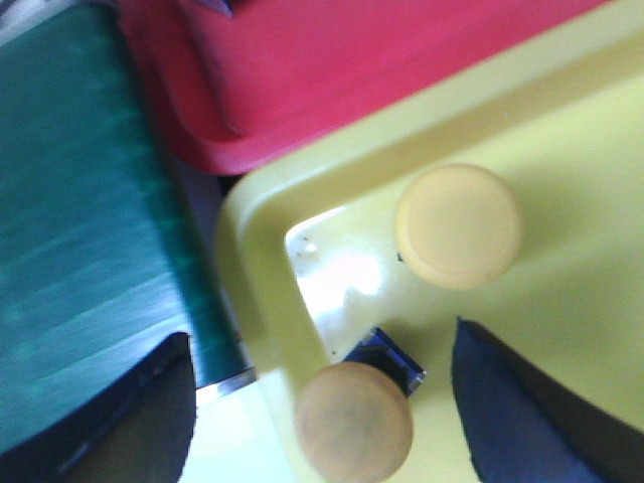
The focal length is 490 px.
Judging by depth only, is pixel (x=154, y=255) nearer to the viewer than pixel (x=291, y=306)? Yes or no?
yes
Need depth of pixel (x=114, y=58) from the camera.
19.0 centimetres
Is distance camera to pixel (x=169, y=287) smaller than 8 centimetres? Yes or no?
no
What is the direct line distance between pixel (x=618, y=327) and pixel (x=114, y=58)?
23.1 centimetres
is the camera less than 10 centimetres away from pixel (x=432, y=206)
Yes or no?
no
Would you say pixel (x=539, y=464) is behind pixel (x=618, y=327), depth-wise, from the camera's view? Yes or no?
no
